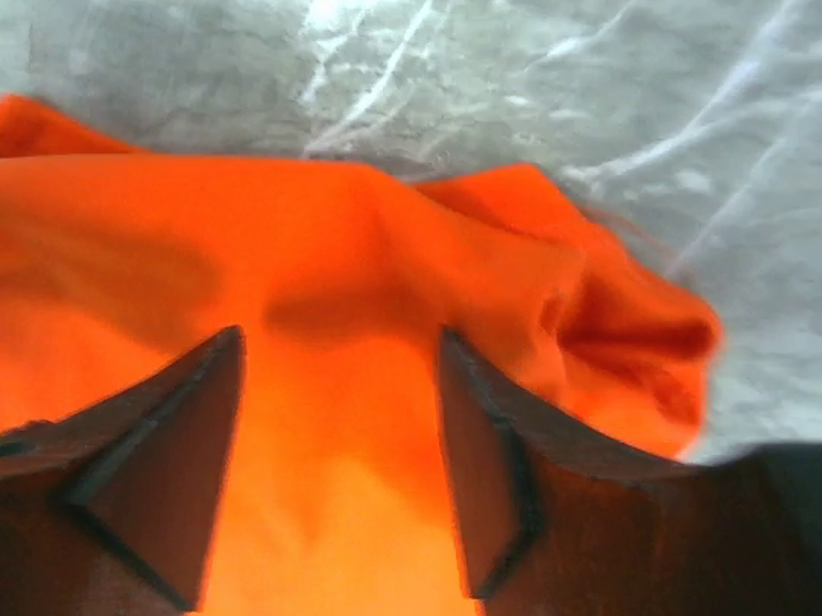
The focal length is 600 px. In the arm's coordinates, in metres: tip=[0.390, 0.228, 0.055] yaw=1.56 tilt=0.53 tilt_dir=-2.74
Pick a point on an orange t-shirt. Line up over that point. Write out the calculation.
Orange t-shirt: at (316, 234)
Going straight down, the gripper lands at: (351, 317)
Offset right in the image ≈ -0.009 m
Offset up in the image ≈ 0.022 m
Image right, in the arm's axes = (cos(yaw), sin(yaw)) = (cos(1.56), sin(1.56)) = (0.011, 1.000)
Image up, in the arm's axes = (-sin(yaw), cos(yaw)) = (-1.000, 0.011)
Move = offset right · image right + offset up · image up = -0.009 · (0.011, 1.000) + 0.022 · (-1.000, 0.011) = (-0.022, -0.009) m
New position = tip + move = (0.390, 0.228) + (-0.022, -0.009) = (0.368, 0.219) m
Length of the move = √((-0.022)² + (-0.009)²) = 0.024 m
Lined up before moving (within 0.02 m)? 0.024 ≥ 0.02, so no
